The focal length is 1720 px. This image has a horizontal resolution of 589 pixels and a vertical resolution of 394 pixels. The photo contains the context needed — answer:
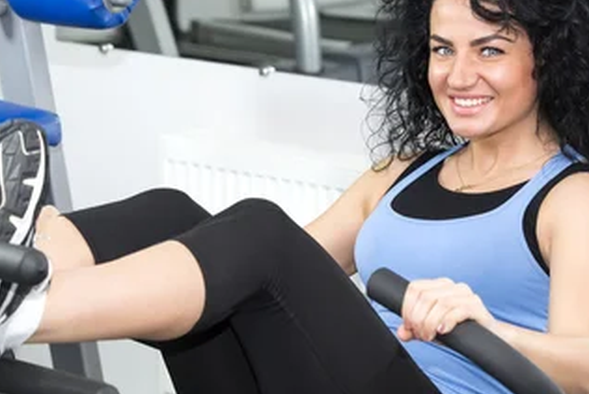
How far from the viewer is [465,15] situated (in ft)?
7.11

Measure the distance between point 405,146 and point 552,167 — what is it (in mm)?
299

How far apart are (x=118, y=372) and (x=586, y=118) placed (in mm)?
1872

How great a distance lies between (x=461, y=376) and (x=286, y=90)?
1.43 m

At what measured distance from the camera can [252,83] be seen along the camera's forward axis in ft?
11.6

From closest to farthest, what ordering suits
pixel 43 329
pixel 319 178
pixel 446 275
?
1. pixel 43 329
2. pixel 446 275
3. pixel 319 178

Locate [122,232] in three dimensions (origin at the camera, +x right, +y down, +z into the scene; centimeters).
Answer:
(-21, 4, 208)

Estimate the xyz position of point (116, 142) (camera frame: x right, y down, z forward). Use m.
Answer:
(-0.39, -0.12, 3.74)

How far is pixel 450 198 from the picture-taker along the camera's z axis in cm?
223

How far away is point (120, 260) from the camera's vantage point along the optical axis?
182 cm

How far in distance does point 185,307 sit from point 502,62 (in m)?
0.58

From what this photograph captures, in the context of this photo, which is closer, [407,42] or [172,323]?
[172,323]

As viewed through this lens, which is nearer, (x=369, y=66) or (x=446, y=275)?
(x=446, y=275)

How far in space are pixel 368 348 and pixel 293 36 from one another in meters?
1.73

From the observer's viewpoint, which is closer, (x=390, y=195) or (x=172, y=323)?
(x=172, y=323)

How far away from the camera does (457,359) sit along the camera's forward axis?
2149 mm

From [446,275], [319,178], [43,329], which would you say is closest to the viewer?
[43,329]

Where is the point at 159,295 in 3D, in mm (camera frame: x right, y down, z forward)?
(-141, 103, 1797)

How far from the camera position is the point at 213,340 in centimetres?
201

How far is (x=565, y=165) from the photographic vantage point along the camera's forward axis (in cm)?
217

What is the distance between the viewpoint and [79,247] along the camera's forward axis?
80.6 inches

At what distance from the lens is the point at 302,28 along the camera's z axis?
3.60m

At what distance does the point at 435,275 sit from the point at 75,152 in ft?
5.86
